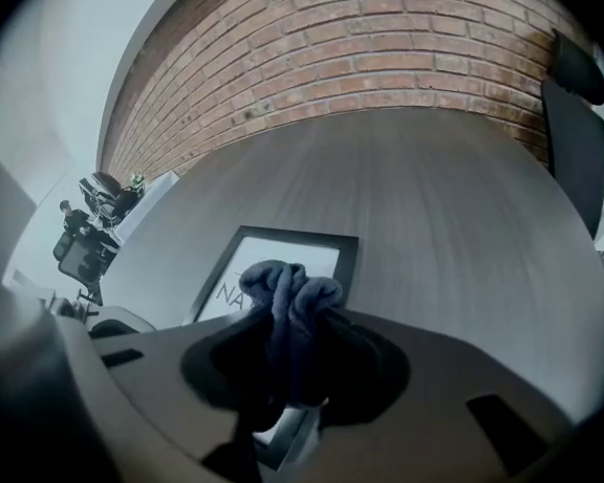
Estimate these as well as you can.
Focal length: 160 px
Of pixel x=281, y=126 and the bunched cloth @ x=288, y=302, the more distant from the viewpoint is pixel x=281, y=126.
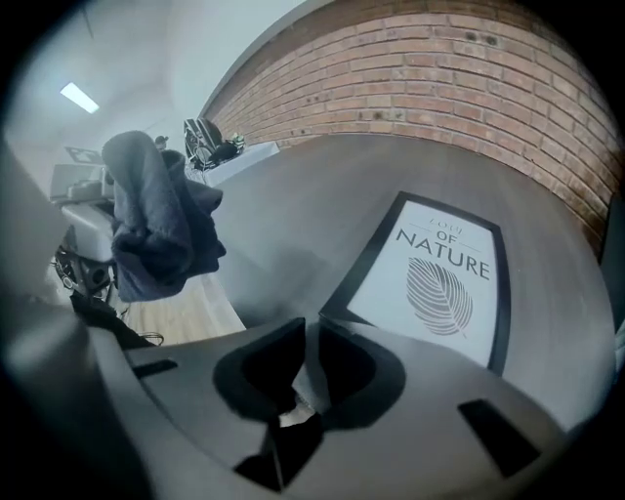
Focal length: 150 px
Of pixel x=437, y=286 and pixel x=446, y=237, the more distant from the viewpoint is pixel x=446, y=237.
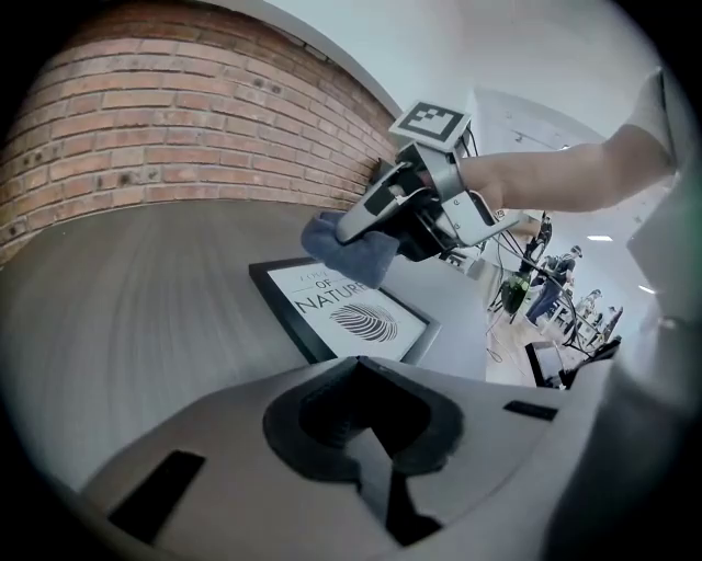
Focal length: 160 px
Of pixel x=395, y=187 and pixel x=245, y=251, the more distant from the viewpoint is pixel x=245, y=251.
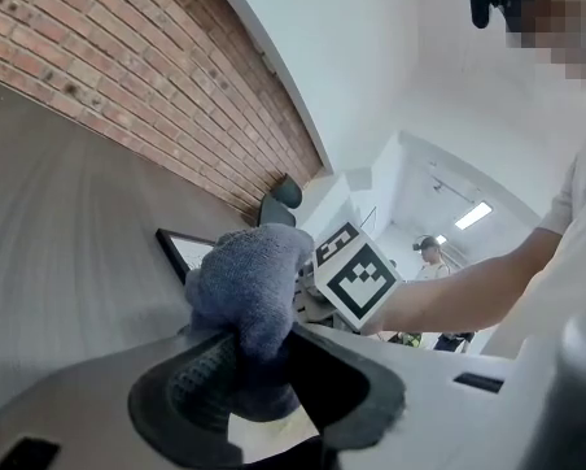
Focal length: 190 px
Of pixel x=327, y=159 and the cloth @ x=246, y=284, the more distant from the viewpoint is pixel x=327, y=159.
